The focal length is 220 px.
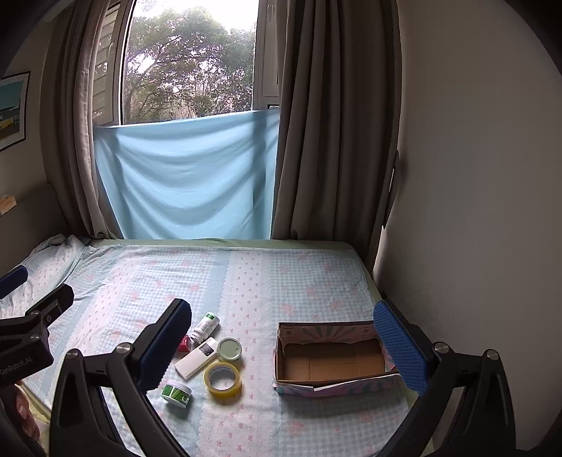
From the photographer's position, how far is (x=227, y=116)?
0.958 meters

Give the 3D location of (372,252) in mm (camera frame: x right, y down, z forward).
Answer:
(481, 64, 1070)

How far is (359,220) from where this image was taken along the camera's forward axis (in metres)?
1.044

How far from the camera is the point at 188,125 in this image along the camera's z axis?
0.961m

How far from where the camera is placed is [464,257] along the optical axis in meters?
0.483

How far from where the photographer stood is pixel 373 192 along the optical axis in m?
0.941

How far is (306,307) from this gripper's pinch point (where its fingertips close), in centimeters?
62.0

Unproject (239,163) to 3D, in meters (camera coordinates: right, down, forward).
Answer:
(-0.224, -0.408, 1.087)

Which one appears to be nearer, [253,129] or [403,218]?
[403,218]

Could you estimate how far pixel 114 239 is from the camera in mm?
1096

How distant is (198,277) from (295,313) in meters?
0.411

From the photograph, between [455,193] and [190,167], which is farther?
[190,167]

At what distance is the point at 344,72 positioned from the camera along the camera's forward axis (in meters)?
0.683

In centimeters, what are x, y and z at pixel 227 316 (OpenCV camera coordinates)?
(-18.1, 25.3, 67.0)

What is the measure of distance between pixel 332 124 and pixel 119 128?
3.964ft

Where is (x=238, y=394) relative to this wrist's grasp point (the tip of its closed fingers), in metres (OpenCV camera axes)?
(-0.113, 0.364, 0.318)

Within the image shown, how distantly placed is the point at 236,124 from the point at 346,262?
0.864 m

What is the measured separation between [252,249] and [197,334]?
19.21 inches

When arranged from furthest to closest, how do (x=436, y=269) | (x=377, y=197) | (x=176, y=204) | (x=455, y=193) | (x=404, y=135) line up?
1. (x=176, y=204)
2. (x=377, y=197)
3. (x=404, y=135)
4. (x=436, y=269)
5. (x=455, y=193)

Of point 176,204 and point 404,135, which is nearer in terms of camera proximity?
point 404,135

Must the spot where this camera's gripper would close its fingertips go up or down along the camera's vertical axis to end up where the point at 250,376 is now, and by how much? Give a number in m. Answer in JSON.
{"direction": "down", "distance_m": 0.333}

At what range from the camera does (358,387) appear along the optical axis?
16.28 inches

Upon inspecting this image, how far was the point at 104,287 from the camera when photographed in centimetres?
69.9

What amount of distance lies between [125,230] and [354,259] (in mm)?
1470

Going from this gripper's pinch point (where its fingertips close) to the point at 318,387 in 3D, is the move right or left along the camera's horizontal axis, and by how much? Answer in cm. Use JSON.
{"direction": "right", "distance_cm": 8.2}

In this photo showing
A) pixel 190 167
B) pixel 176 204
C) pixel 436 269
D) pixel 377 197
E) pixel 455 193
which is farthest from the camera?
pixel 176 204

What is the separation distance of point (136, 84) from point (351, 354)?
5.432ft
